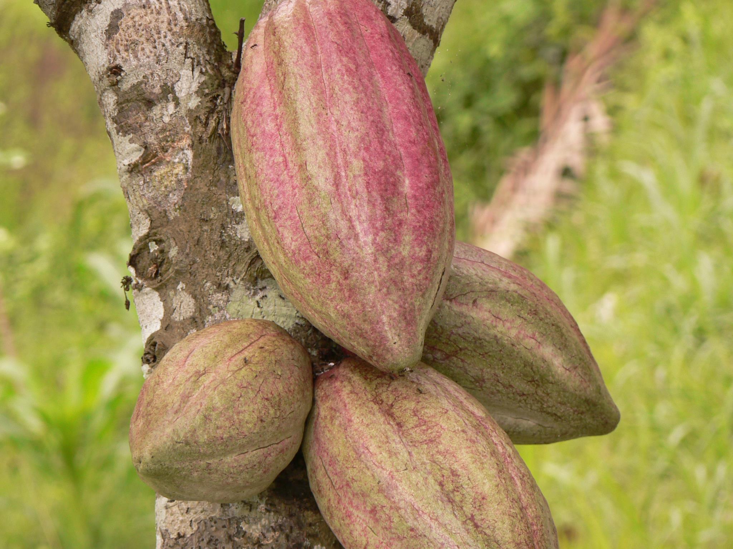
Question: How far is point (374, 161) from where the picture was taken?
(a) 0.456 metres
(b) 1.715 metres
(c) 0.885 metres
Answer: a

Question: depth from camera for point (499, 352)
(a) 0.939 metres
(b) 0.521 metres
Answer: b

Question: what depth is the ripening cacao pod located at (517, 352) at
(a) 0.521 metres
(b) 0.763 metres
Answer: a

Question: What's the camera depth reading for point (310, 264)?
(a) 0.456 metres
(b) 0.223 metres
Answer: a

Question: Point (499, 352) and the ripening cacao pod located at (517, 352): distance?
Answer: 0.009 metres.

Question: Length of the straight line joining point (310, 264) and point (374, 161)?
(a) 0.050 metres
(b) 0.102 metres
Answer: a

